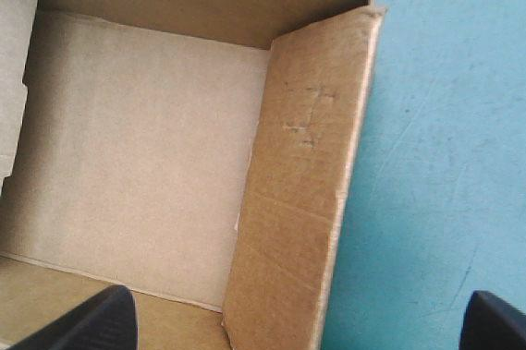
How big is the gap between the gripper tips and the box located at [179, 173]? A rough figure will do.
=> roughly 8 in
